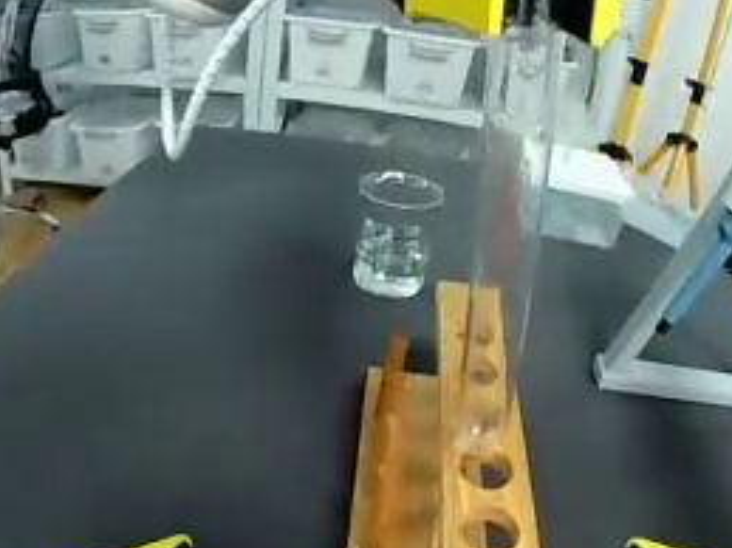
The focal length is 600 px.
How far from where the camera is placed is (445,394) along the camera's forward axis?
0.820 feet

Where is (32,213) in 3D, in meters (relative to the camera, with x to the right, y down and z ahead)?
(-1.233, -0.251, 1.959)

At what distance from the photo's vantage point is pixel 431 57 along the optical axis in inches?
69.26

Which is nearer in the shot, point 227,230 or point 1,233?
point 227,230

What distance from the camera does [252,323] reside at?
422 millimetres

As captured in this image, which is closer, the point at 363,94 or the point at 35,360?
the point at 35,360

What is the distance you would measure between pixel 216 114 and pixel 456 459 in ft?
6.869

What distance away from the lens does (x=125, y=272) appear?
0.465 metres

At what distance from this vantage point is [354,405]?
0.361 m

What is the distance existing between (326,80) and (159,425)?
1734 millimetres

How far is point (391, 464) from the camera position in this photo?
30.2 centimetres

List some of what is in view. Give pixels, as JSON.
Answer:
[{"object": "tube", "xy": [515, 159]}, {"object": "glass beaker", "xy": [399, 230]}]

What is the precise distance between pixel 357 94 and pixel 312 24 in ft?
0.918

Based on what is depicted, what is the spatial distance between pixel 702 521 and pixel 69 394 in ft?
1.311

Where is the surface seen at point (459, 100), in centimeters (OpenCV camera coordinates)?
(29.6, -57.4, 188.5)

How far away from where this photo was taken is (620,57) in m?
2.034

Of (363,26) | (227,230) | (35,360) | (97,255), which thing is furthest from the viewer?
(363,26)

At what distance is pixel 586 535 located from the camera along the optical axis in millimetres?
285
